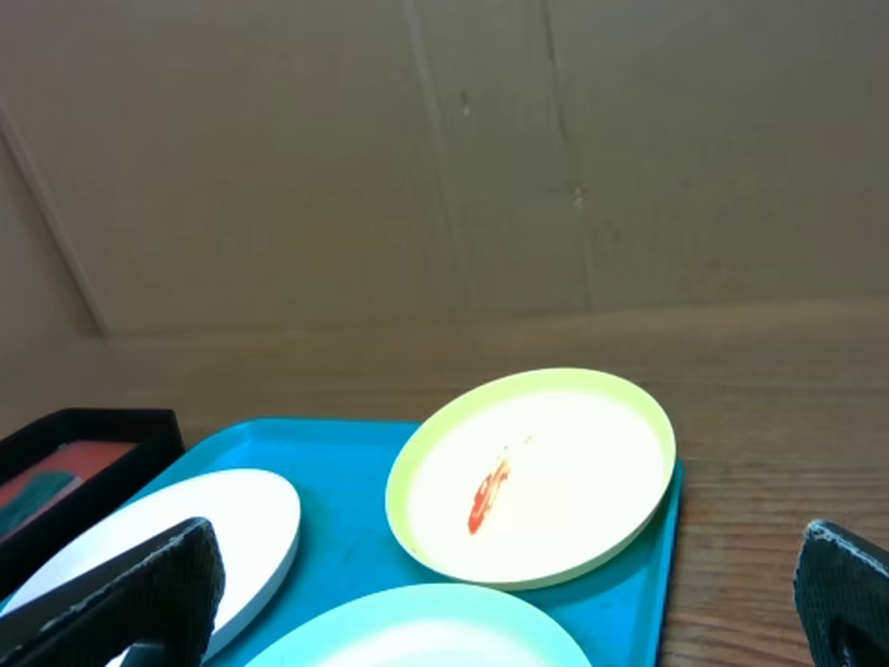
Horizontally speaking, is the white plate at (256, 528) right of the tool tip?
no
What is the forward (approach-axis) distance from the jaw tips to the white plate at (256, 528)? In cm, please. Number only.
24.4
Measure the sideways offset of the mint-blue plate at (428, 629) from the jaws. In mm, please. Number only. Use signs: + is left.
40
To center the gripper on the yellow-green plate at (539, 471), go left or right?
right
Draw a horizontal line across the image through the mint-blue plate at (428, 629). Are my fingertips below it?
no
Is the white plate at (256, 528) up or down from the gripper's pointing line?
down
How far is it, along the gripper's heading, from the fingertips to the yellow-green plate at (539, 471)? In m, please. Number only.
0.252
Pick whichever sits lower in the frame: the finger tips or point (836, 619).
point (836, 619)
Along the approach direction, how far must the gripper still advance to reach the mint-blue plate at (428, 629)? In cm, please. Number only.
14.1
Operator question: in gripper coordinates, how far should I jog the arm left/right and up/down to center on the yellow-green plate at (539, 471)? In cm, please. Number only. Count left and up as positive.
(-2.1, -17.8)
